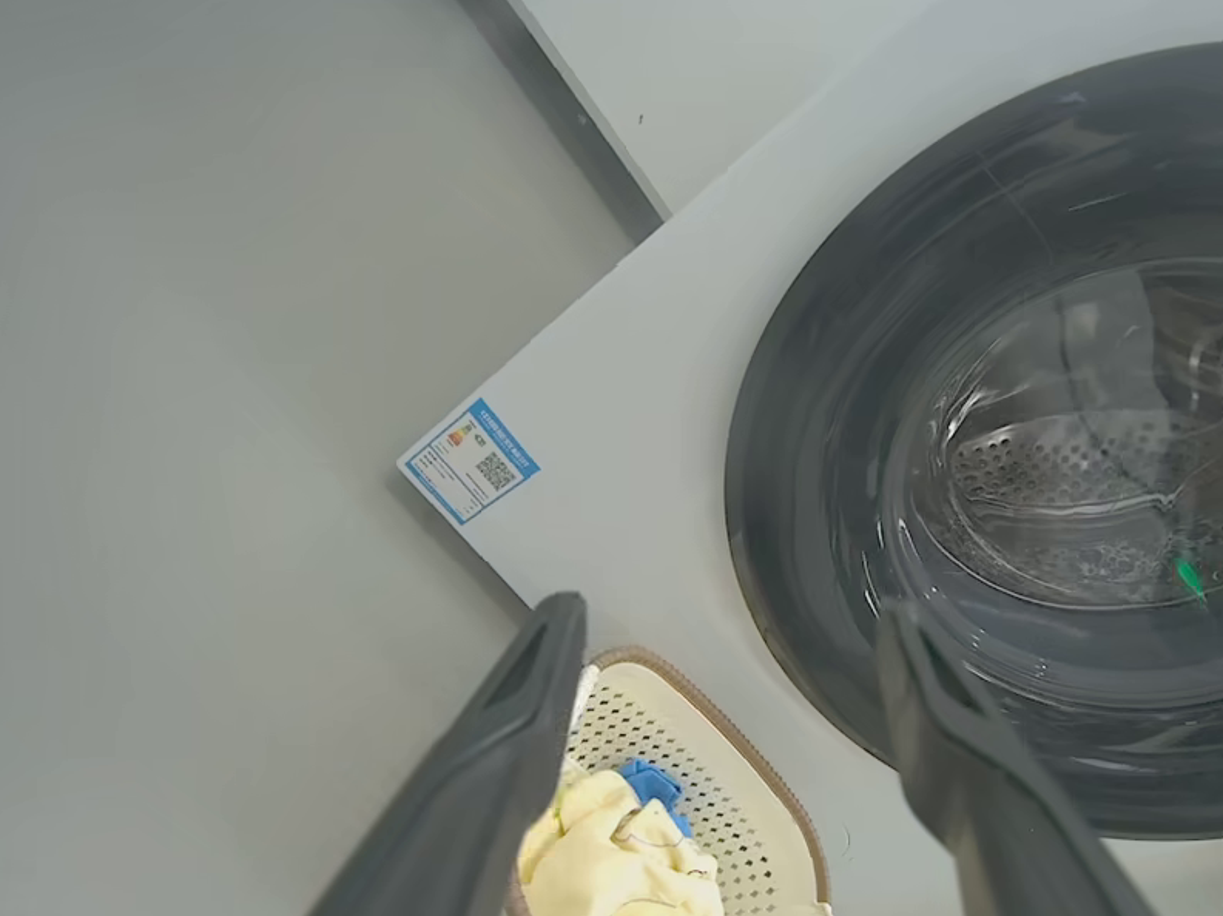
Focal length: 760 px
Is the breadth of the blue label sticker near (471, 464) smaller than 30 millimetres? no
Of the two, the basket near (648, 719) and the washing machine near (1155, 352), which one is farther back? the basket
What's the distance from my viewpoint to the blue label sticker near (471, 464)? ~576 millimetres
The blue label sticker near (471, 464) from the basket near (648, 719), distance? ~239 millimetres
